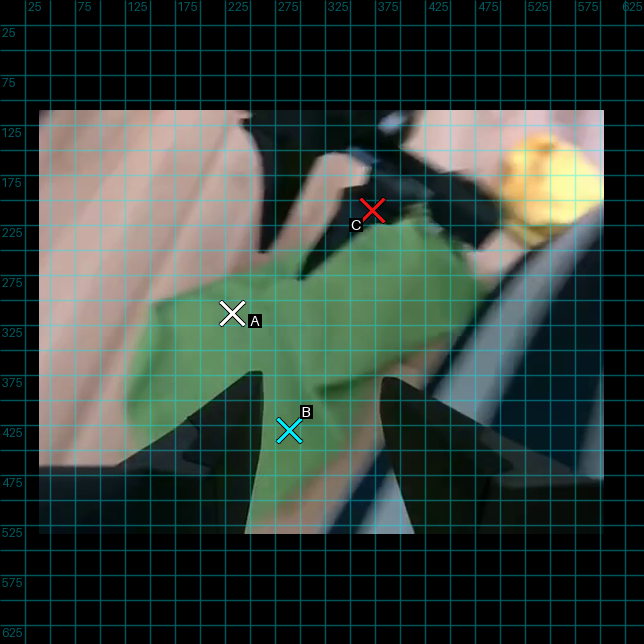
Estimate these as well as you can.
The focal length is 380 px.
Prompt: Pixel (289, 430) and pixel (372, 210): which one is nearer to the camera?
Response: pixel (372, 210)

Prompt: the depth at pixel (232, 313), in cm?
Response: 30.5

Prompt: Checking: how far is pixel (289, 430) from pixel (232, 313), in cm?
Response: 10.4

